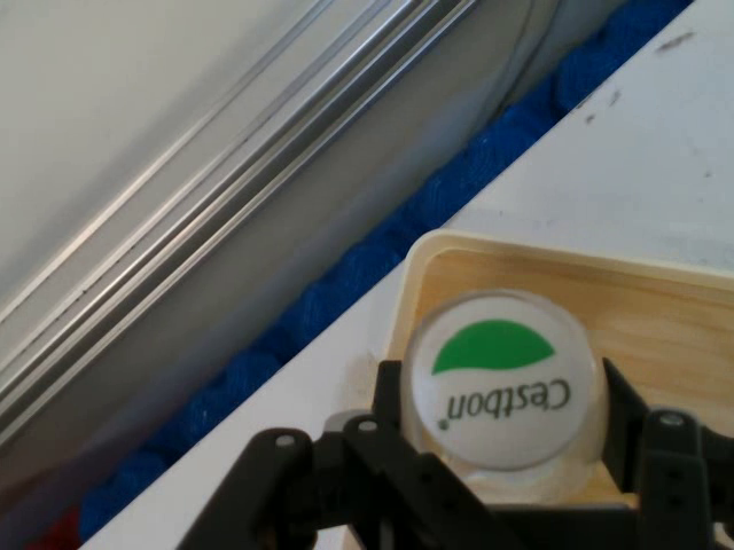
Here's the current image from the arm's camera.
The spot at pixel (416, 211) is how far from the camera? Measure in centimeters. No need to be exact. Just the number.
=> 63
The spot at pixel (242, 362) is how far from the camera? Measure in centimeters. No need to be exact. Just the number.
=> 67
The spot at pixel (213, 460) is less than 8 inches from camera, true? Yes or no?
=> no
